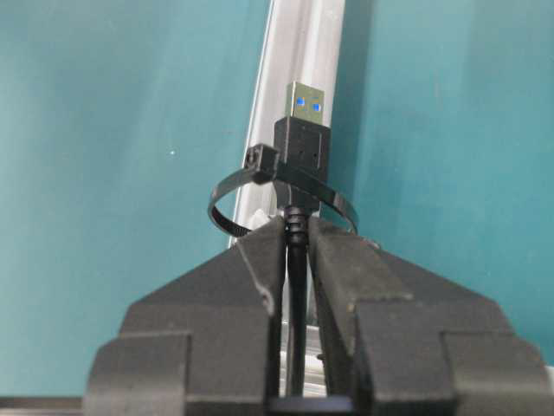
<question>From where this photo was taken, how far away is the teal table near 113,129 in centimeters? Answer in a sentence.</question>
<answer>The depth is 23.1 cm.</answer>
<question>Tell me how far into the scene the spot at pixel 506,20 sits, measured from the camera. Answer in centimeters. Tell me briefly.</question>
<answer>28.9 cm.</answer>
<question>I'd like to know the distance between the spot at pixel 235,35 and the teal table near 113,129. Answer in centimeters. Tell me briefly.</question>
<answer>Roughly 7.1 cm.</answer>
